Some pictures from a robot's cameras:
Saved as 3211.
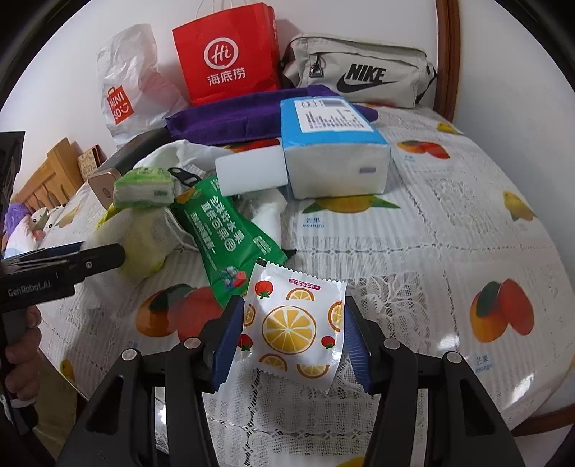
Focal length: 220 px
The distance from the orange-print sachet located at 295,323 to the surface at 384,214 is 12 cm.
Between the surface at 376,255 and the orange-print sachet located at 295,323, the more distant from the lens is the surface at 376,255.
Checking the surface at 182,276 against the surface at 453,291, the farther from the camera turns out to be the surface at 182,276.
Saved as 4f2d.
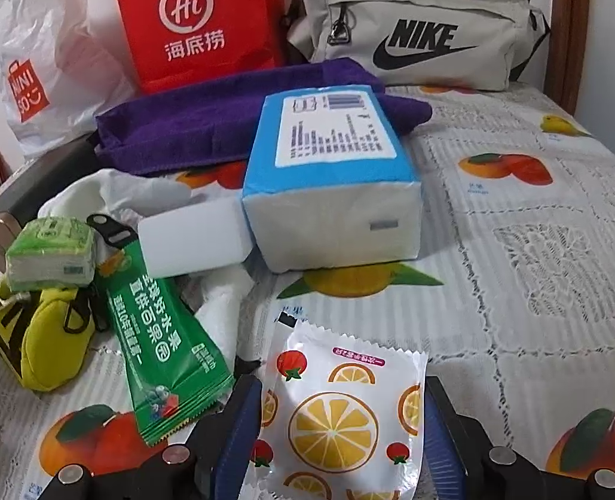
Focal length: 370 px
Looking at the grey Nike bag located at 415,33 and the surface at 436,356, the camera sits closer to the surface at 436,356.
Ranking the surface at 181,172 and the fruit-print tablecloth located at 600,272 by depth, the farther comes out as the surface at 181,172.
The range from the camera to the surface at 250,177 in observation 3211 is 15 cm.
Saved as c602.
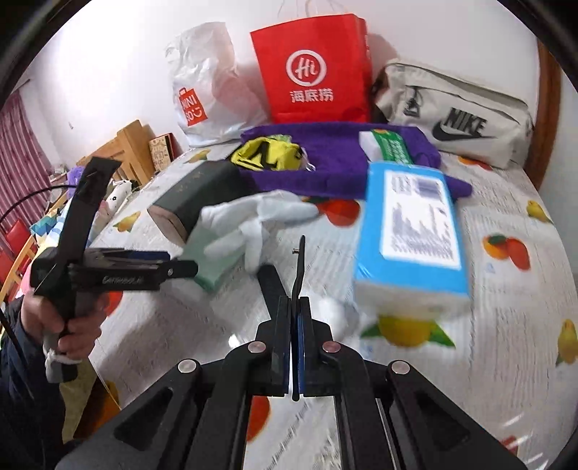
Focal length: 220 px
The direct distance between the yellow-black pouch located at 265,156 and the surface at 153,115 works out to 79 cm.
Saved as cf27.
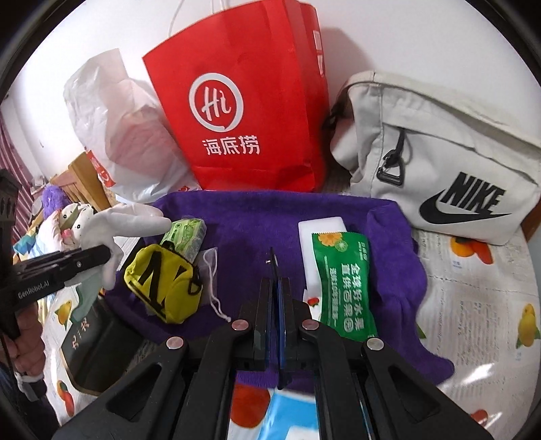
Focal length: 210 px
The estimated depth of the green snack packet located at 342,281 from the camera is 17 cm.
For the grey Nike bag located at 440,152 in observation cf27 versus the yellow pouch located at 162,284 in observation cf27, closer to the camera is the grey Nike bag.
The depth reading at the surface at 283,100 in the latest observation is 19 cm.
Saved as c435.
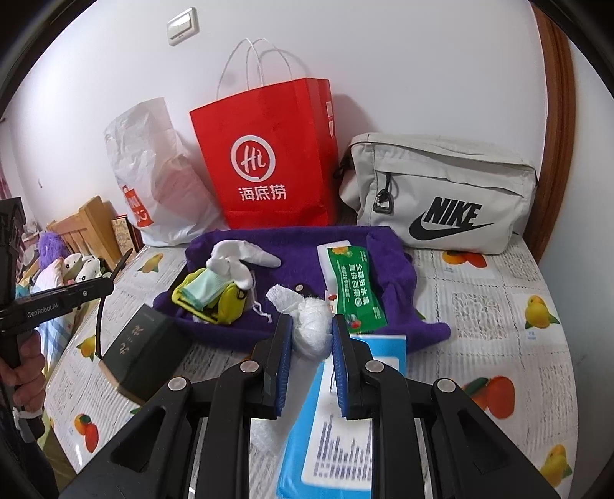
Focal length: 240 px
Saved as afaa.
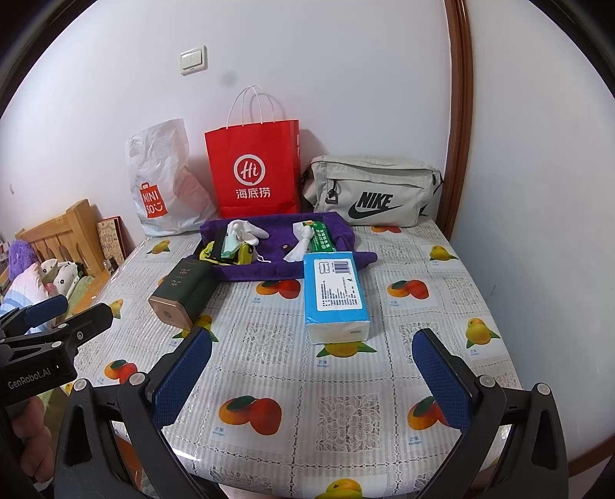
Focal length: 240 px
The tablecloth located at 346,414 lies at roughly 25 cm from the camera.
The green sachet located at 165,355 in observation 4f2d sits 16 cm from the camera.
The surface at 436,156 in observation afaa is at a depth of 64 cm.
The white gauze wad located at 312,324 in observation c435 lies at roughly 11 cm from the camera.
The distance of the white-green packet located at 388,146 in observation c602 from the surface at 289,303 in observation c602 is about 29 cm.
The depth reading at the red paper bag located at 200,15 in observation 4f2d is 43 cm.
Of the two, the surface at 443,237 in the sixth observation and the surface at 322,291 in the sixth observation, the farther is the surface at 443,237 in the sixth observation.
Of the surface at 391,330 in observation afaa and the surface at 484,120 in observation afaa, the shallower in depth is the surface at 391,330 in observation afaa.
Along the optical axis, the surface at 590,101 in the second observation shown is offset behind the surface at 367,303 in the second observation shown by 29 cm.
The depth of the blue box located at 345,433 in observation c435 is 14 cm.
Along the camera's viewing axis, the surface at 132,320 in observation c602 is 21 cm out.
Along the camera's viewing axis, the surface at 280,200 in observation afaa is 61 cm out.
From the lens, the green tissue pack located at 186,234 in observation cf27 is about 25 cm away.
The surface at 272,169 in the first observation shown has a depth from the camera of 15 cm.
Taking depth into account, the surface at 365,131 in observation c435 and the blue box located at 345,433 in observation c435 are 46 cm apart.
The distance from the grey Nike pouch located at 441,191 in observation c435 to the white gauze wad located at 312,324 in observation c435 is 30 cm.
